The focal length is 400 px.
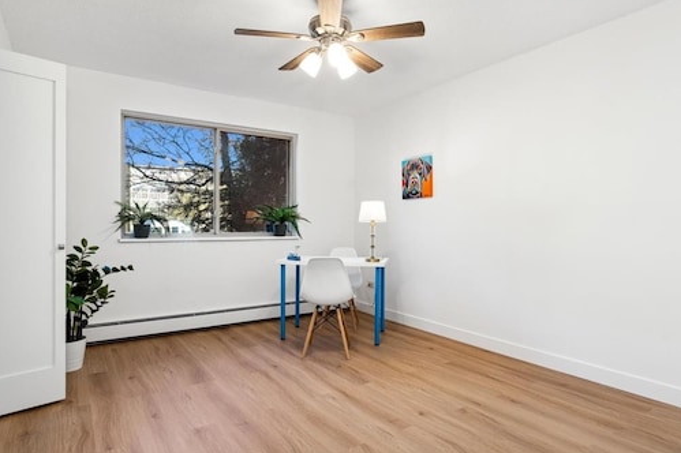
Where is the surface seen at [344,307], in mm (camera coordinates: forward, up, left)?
(4812, -977, -52)

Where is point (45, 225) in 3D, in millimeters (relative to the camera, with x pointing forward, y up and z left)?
(2362, 3, 1706)

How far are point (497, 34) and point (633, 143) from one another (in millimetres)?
1200

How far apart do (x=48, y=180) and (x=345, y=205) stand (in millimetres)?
3264

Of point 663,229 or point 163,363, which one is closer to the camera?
point 663,229

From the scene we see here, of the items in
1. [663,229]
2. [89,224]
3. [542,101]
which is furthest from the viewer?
[89,224]

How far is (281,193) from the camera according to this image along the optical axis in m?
4.83

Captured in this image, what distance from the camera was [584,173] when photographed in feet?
9.31

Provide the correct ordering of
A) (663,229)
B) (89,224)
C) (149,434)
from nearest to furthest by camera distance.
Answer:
(149,434)
(663,229)
(89,224)

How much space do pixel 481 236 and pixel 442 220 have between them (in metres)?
0.47

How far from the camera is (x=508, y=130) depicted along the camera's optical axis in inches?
132

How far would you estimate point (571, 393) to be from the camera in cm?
255

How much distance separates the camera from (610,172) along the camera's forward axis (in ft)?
8.83

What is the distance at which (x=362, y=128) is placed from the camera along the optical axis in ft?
16.5

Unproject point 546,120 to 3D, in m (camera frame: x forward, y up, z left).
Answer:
(3.09, 0.82, -1.59)

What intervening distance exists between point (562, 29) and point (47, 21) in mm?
3575

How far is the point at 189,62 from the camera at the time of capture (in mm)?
3474

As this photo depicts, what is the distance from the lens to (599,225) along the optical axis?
2.75m

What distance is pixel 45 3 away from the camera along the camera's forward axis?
2594mm

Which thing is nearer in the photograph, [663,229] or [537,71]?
[663,229]

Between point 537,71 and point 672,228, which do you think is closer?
point 672,228

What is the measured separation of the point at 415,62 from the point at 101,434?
11.1 feet

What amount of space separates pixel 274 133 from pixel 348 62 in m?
2.19
